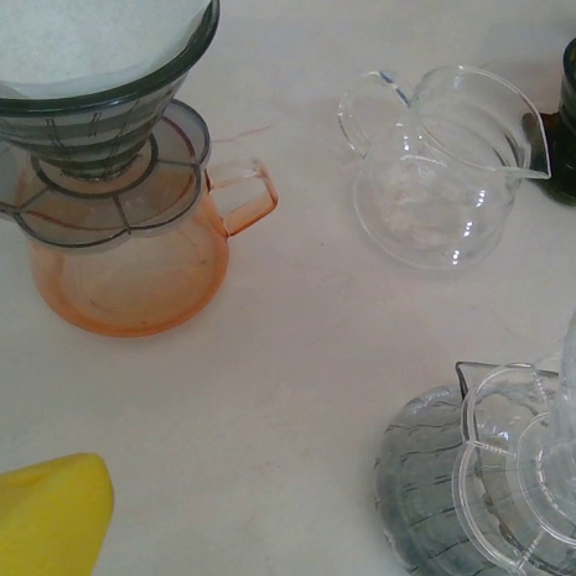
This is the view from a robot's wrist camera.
(1) Which way should a wrist camera swing, left or right, to re-center its view from the grey dripper at (72,93) to the ribbed server at (431,496)?
A. right
B. left
Solution: A
(2) If a laser pointer's dot moved from the ribbed server at (431,496) to the orange server at (122,273) on a screen displaying this picture, would it travel left or right?
A. right
B. left
Solution: B
(3) If objects in the photo were listed from top to bottom, which of the ribbed server at (431,496) or the orange server at (122,273) would come earlier?
A. the ribbed server
B. the orange server
Solution: B
(4) If the camera's near clipping plane were pushed steadily outward, which of the grey dripper at (72,93) or the orange server at (122,273) would get clipped first?
A. the orange server
B. the grey dripper
Solution: B
(5) If both were identical tools, which would look larger to this wrist camera, the ribbed server at (431,496) or the grey dripper at (72,93)?
A. the ribbed server
B. the grey dripper
Solution: B
